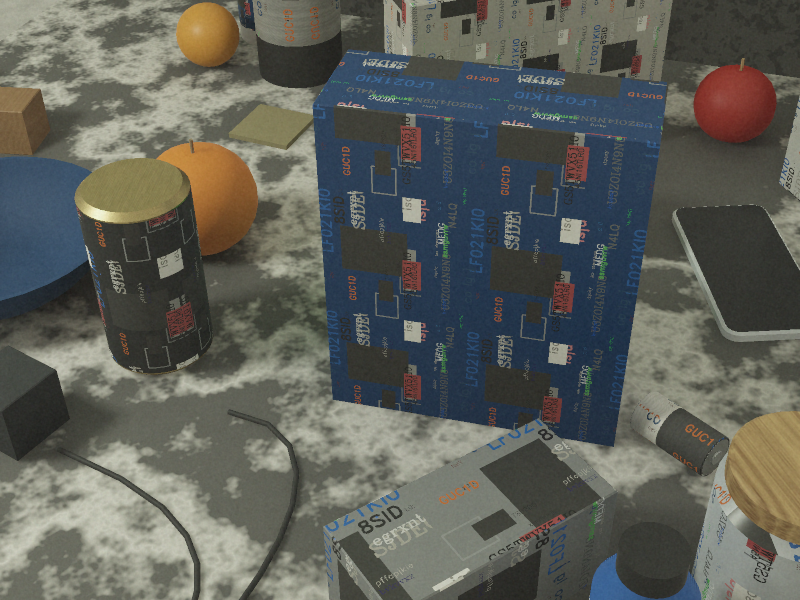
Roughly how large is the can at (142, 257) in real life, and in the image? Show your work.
Physical span ≈ 13.3 cm
Edge pixels: (127, 159), (160, 374)
Apparent span = √((160 - 127)² + (374 - 159)²) = 218 px
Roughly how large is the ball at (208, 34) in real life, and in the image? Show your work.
Physical span ≈ 5.6 cm
Edge pixels: (185, 11), (230, 57)
Apparent span = √((230 - 185)² + (57 - 11)²) = 64 px
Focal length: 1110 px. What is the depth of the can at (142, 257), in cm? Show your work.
Depth = focal length × physical span / apparent span = 1110 × 13.3 / 218 = 67.7 cm
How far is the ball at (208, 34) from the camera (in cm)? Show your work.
Depth = focal length × physical span / apparent span = 1110 × 5.6 / 64 = 97.1 cm
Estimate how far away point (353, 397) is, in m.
0.668
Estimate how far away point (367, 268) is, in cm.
60.4
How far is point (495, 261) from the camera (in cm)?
58.0
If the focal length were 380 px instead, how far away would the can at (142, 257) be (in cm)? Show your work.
Depth = focal length × physical span / apparent span = 380 × 13.3 / 218 = 23.2 cm
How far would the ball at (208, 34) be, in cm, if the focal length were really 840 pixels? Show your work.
Depth = focal length × physical span / apparent span = 840 × 5.6 / 64 = 73.5 cm
